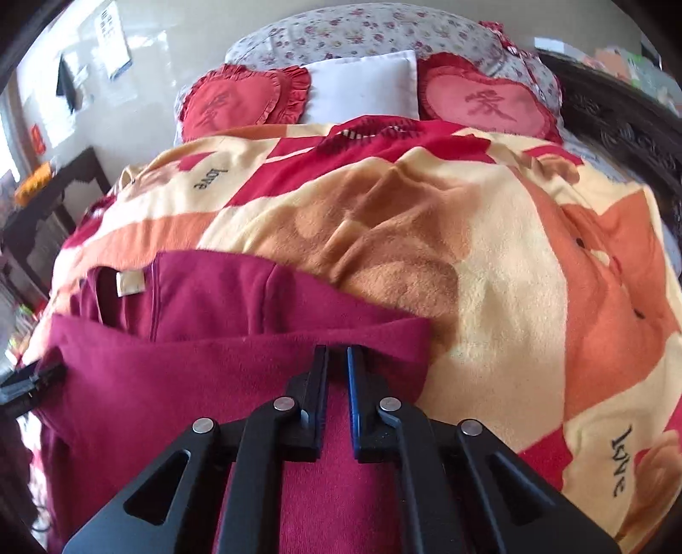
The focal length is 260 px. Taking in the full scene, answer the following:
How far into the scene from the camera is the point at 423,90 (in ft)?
1.69

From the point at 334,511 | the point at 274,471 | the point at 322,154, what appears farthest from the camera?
the point at 322,154

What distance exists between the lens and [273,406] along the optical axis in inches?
2.93

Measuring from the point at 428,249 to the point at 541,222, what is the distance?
0.350 feet

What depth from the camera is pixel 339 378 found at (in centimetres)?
11.0

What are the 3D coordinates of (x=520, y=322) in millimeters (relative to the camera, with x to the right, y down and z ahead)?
(102, 21, 124)

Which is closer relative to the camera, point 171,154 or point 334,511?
point 334,511

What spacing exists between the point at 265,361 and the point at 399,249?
8.8 centimetres

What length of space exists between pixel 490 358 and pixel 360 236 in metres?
0.09

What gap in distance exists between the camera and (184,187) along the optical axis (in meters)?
0.25

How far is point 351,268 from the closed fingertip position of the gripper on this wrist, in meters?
0.05

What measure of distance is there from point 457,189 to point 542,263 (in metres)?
0.08

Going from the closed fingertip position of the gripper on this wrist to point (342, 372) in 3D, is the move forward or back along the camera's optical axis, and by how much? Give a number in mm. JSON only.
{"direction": "back", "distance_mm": 19}

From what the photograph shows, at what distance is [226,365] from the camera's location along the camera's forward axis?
0.388ft

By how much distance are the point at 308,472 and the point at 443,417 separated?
0.07m

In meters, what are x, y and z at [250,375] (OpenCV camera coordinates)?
(-0.044, 0.043, 0.116)

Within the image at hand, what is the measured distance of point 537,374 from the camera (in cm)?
11.1

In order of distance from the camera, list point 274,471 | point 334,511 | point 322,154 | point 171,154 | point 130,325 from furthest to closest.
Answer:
point 171,154 > point 322,154 > point 130,325 > point 334,511 > point 274,471

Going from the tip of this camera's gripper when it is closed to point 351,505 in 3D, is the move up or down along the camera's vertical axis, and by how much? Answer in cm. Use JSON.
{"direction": "down", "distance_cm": 5.7}

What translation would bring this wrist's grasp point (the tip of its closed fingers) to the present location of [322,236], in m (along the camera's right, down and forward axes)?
(-0.012, -0.065, 0.019)

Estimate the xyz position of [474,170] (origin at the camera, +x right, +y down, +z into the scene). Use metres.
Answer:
(0.113, -0.099, 0.187)

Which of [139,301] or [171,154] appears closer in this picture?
[139,301]

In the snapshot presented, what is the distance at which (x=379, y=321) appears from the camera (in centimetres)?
11.6

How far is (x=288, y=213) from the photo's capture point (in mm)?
164

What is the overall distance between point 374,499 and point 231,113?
0.71 metres

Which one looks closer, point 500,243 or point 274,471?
point 274,471

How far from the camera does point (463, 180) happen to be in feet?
0.56
